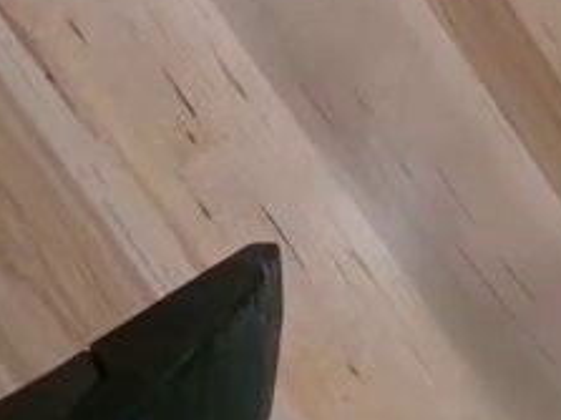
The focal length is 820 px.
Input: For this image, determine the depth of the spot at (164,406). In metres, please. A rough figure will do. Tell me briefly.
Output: In camera coordinates, the spot at (164,406) has a depth of 0.07 meters.
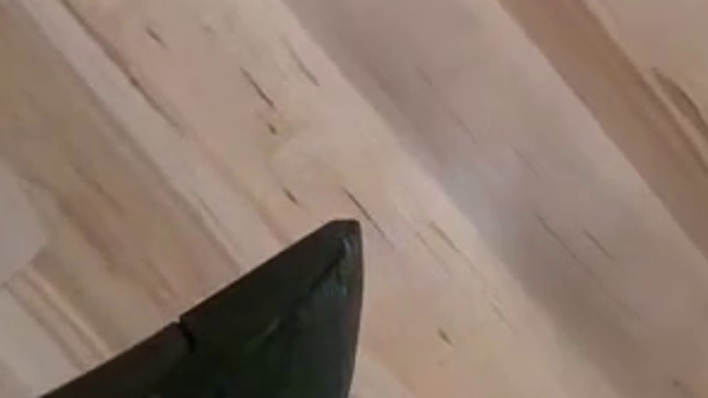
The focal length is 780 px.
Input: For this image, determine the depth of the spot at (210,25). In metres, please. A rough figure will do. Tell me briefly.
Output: In camera coordinates, the spot at (210,25) has a depth of 0.21 meters.
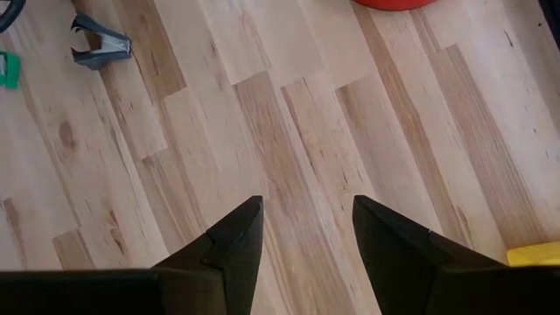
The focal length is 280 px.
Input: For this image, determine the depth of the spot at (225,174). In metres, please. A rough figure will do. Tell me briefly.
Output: In camera coordinates, the spot at (225,174) has a depth of 0.29 meters.
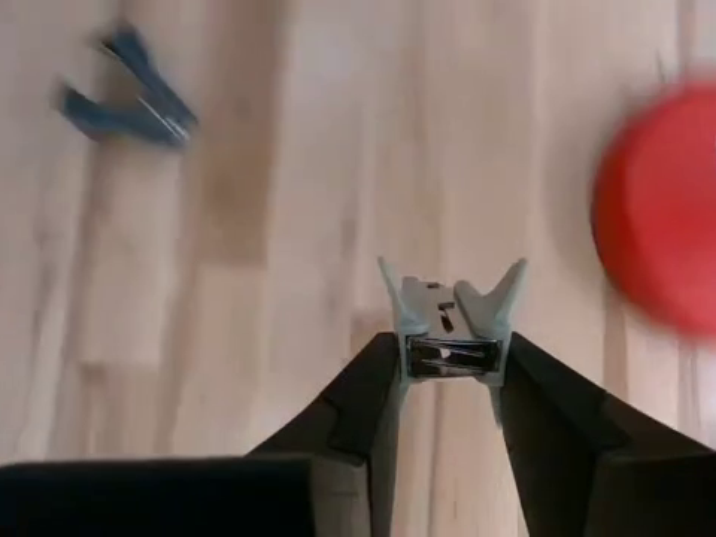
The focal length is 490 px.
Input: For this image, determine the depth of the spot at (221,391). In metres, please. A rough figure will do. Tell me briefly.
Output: In camera coordinates, the spot at (221,391) has a depth of 0.24 meters.
